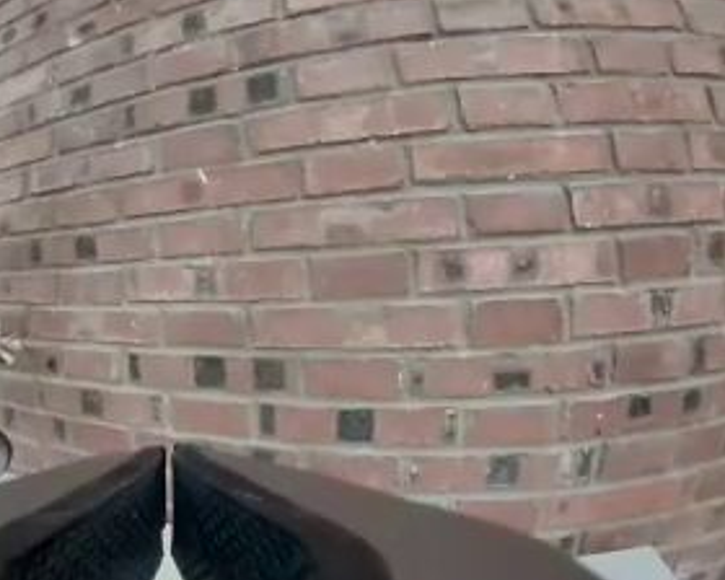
<question>What's the depth of the point at [9, 37] in this frame in cm? Round it. Leave out the unit.</question>
<answer>40</answer>
<question>What distance is the point at [537, 226] from the camera at in cm? Round it. Leave out the unit.</question>
<answer>46</answer>
<question>distance the point at [9, 37] and the point at [537, 226]
[cm] Round it. Leave out the unit.</question>
<answer>85</answer>
<question>What depth would a depth sensor at the camera report for the point at [195, 200] in cm? Round it. Leave out the unit.</question>
<answer>44</answer>
<question>In this picture, how far from the camera is the point at [495, 410] in cm? Round it. Leave out the unit.</question>
<answer>48</answer>
<question>What is the distance between the point at [288, 81] and the point at [286, 45], measured point to point in cm? Round it. Leave out the unit.</question>
<answer>5</answer>
<question>What's the distance between the point at [475, 501] and the point at [195, 200] in cm? Round it. Leave out the unit.</question>
<answer>50</answer>
